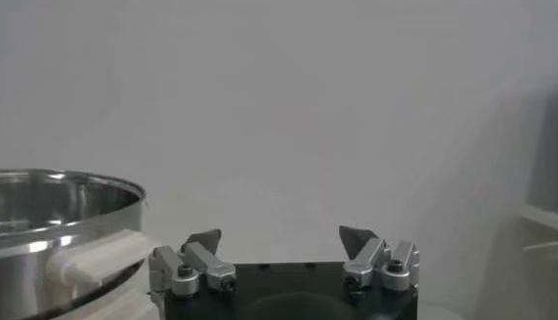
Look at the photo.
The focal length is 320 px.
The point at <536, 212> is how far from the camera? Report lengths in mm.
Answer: About 526 mm
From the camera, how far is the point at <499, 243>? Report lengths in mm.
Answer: About 593 mm
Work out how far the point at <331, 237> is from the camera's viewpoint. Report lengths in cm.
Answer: About 62.1 cm
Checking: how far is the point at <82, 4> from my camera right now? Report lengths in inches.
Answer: About 24.3 in
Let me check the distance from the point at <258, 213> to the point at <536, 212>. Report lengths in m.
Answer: About 0.471 m
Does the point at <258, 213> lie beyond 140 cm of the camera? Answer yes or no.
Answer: No
